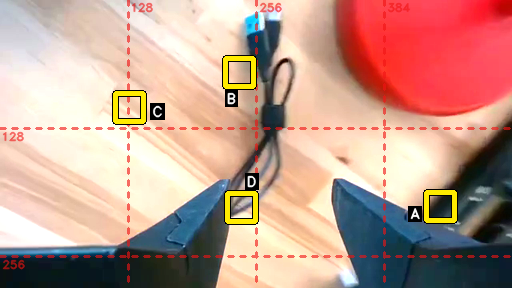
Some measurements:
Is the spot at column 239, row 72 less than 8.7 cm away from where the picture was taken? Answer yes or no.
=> No.
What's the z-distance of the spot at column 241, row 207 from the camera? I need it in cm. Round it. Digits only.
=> 21
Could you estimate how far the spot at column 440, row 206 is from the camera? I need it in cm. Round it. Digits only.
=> 23
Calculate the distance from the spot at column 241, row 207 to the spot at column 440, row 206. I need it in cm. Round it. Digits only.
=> 18
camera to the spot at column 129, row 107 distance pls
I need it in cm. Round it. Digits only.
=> 19
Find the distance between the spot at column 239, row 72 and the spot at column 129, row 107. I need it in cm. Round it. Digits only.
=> 8
